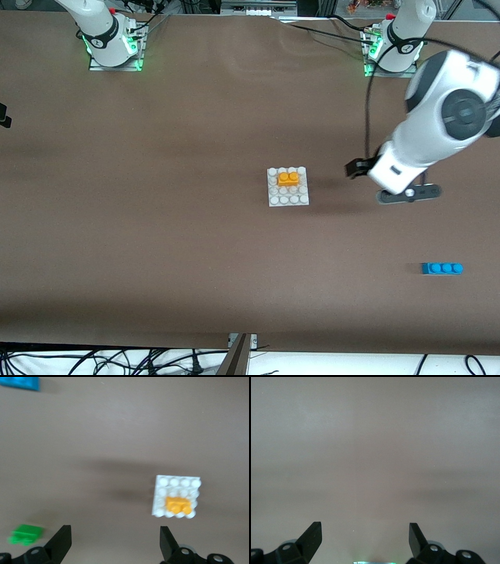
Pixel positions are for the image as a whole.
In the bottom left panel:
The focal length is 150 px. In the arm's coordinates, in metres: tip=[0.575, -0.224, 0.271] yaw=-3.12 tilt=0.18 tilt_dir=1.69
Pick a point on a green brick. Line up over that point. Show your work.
Green brick: at (25, 535)
Going straight down, the gripper lands at: (120, 468)
Offset right in the picture: about -0.277 m
Offset up in the picture: about -0.179 m
Picture right, in the arm's axes = (cos(yaw), sin(yaw)) = (cos(-3.12), sin(-3.12)) = (-1.000, -0.022)
Picture up, in the arm's axes = (-sin(yaw), cos(yaw)) = (0.022, -1.000)
Move = offset right * picture right + offset up * picture up = -0.277 * (-1.000, -0.022) + (-0.179) * (0.022, -1.000) = (0.273, 0.185) m
New position = tip + move = (0.575, -0.224) + (0.273, 0.185) = (0.848, -0.039) m
Length of the move = sqrt(0.273^2 + 0.185^2) = 0.330 m
Lined up before the move (within 0.02 m)? 0.330 >= 0.02, so no
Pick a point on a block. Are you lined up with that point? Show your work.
Block: at (178, 505)
Going straight down, the gripper lands at: (120, 468)
Offset right in the picture: about 0.159 m
Offset up in the picture: about -0.097 m
Picture right, in the arm's axes = (cos(yaw), sin(yaw)) = (cos(-3.12), sin(-3.12)) = (-1.000, -0.022)
Picture up, in the arm's axes = (-sin(yaw), cos(yaw)) = (0.022, -1.000)
Move = offset right * picture right + offset up * picture up = 0.159 * (-1.000, -0.022) + (-0.097) * (0.022, -1.000) = (-0.161, 0.094) m
New position = tip + move = (0.575, -0.224) + (-0.161, 0.094) = (0.414, -0.130) m
Length of the move = sqrt((-0.161)^2 + 0.094^2) = 0.186 m
Lined up (within 0.02 m)? 0.186 >= 0.02, so no
